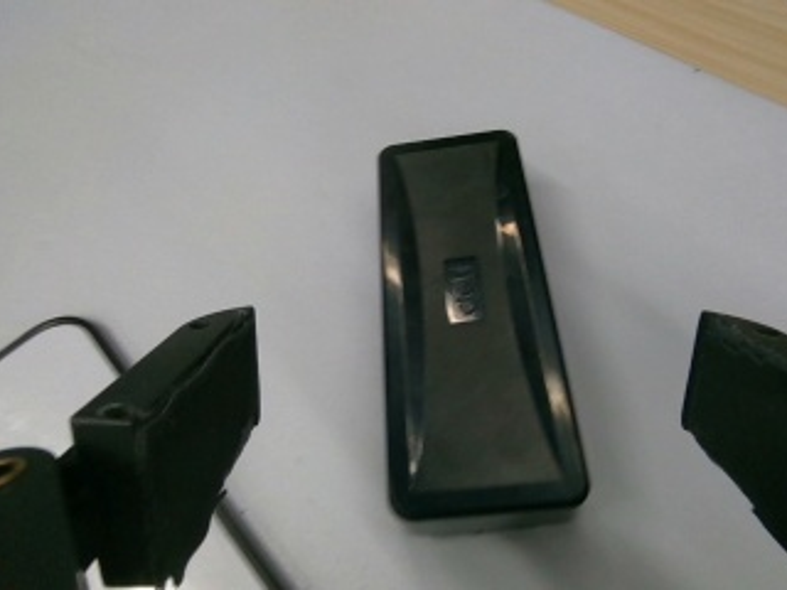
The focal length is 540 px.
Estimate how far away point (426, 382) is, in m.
0.142
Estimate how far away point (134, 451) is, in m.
0.060
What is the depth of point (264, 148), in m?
0.231
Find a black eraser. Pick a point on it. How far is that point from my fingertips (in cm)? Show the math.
Where the fingertips would meet: at (459, 325), depth ≈ 11.2 cm
Black eraser: at (475, 333), depth ≈ 14.7 cm
Ahead = object depth - fingertip depth = 14.7 - 11.2 = 3.5 cm
Right of the fingertips ≈ 0.7 cm
Down from the fingertips ≈ 0.4 cm
Total distance = √(ahead² + right² + down²) = √(3.5² + 0.7² + 0.4²) = 3.6 cm
